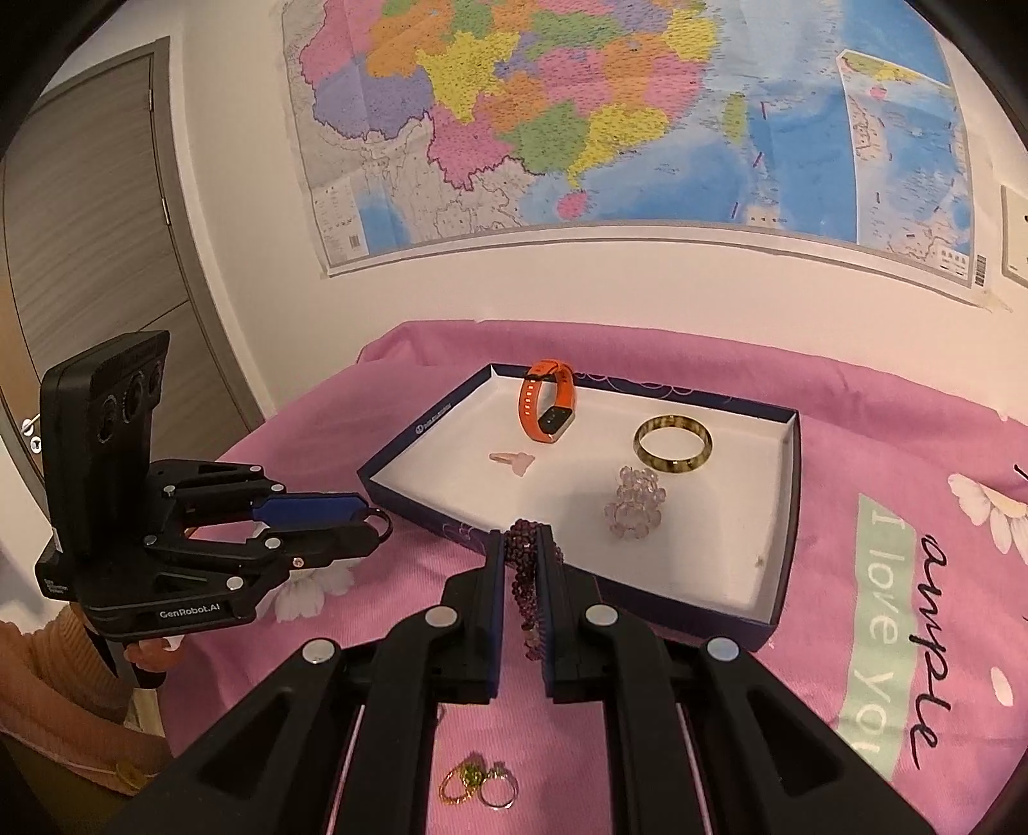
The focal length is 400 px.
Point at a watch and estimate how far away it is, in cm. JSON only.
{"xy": [544, 427], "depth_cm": 32.5}
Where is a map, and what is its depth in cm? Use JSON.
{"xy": [448, 120], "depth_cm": 33.9}
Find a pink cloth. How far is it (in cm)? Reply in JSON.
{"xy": [315, 439], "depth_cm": 41.3}
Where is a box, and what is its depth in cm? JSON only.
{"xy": [708, 572], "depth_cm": 20.0}
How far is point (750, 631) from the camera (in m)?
0.14
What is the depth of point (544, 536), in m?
0.11
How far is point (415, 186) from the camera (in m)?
0.42
